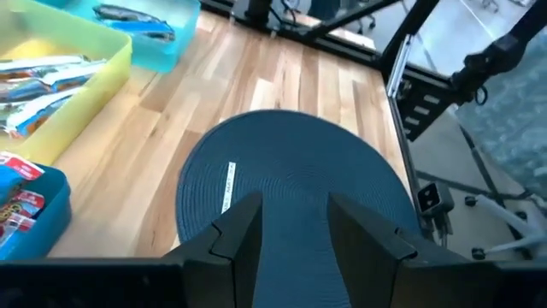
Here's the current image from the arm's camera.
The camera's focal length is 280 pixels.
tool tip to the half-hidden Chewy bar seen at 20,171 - 0.290m
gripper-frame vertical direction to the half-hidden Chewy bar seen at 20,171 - down
